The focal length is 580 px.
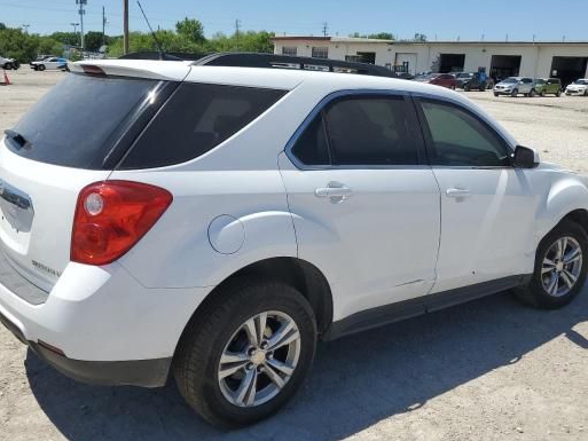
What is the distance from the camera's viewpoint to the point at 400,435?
3.04 m

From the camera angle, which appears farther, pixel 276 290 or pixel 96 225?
pixel 276 290

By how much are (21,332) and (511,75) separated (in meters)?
75.0

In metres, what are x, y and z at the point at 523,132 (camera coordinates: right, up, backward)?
(7.97, 3.07, -20.30)

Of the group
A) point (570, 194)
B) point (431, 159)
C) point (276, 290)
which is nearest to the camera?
point (276, 290)

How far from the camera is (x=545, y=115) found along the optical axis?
30048mm

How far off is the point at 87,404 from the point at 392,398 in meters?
1.72

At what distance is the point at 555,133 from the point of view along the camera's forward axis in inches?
803

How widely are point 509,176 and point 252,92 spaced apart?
2.12 m

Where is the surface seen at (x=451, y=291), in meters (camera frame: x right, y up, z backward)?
(1.05, -0.48, -3.90)

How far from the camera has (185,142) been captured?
271cm

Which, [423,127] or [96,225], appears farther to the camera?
[423,127]

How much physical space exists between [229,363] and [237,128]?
3.80 ft

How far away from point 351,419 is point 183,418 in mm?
904

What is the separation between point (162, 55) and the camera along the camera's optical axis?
3341 millimetres

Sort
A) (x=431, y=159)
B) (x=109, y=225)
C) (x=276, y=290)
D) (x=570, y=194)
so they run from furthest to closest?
1. (x=570, y=194)
2. (x=431, y=159)
3. (x=276, y=290)
4. (x=109, y=225)

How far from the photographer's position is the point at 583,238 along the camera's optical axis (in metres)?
4.84

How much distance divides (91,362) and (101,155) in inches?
35.9

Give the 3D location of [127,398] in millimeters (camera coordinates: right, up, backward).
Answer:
(-937, -1002, -3268)

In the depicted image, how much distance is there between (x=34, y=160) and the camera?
286 cm

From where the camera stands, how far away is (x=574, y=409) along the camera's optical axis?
132 inches

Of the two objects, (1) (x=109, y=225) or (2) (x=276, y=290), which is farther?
(2) (x=276, y=290)

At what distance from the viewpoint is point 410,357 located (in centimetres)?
390
